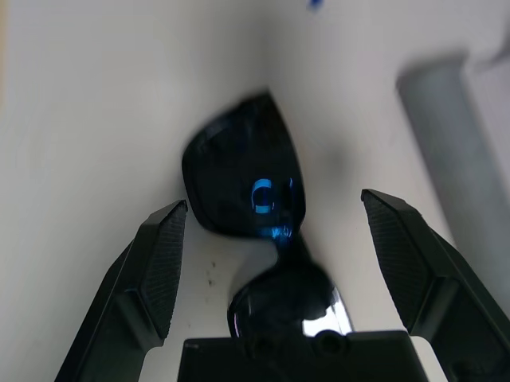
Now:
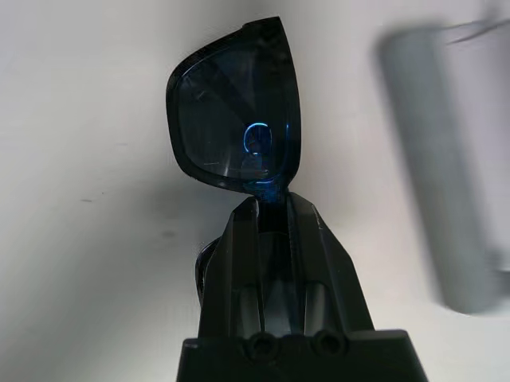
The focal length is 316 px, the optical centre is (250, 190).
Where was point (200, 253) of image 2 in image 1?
[234, 297]
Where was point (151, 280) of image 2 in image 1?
[189, 327]
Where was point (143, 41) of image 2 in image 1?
[170, 101]
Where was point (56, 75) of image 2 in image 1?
[94, 139]
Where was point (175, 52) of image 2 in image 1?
[200, 108]
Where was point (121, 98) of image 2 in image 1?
[153, 155]
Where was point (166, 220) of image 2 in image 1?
[201, 267]
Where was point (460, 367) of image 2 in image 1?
out of view
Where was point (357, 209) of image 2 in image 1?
hidden
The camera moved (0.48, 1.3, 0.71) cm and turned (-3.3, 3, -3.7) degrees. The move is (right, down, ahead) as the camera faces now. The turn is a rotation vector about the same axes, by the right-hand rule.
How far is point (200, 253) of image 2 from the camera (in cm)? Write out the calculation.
Same point in image 1: (234, 297)
Lens distortion: small
Corrected for the turn = (234, 297) rotated by (3.3, -3, 3.7) degrees = (212, 276)
Shift in y = 276 - 253 = 23 px
Pixels from centre = 276 - 190 = 86 px
Depth = (focal length × move down - pixels from centre × move ahead) / shift = (316 × 1.3 - 86 × 0.71) / 23 = (410.8 - 61.06) / 23 = 349.74 / 23 = 15.2 cm
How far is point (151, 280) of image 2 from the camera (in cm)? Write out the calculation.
Same point in image 1: (189, 327)
Lens distortion: small
Corrected for the turn = (189, 327) rotated by (3.3, -3, 3.7) degrees = (165, 303)
Shift in y = 303 - 280 = 23 px
Pixels from centre = 303 - 190 = 113 px
Depth = (focal length × move down - pixels from centre × move ahead) / shift = (316 × 1.3 - 113 × 0.71) / 23 = (410.8 - 80.23) / 23 = 330.57 / 23 = 14.4 cm
